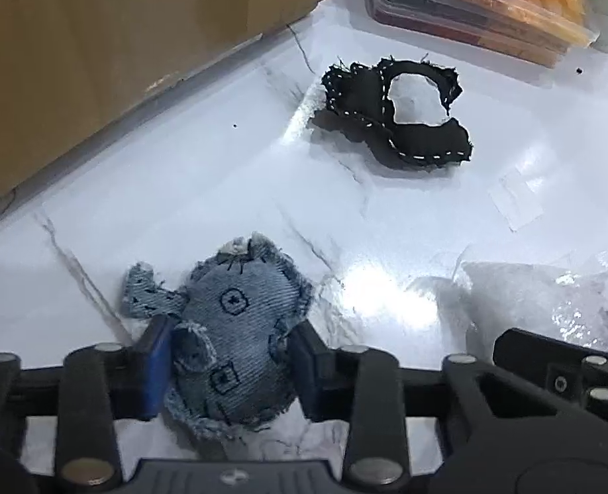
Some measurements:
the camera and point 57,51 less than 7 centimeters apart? no
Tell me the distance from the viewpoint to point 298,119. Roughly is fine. 21 centimeters
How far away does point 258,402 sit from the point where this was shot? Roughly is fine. 14 centimeters
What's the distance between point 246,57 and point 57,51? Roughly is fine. 11 centimeters
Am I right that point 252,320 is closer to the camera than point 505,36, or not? yes
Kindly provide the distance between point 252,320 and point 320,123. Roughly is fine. 10 centimeters
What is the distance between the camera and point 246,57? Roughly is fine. 21 centimeters
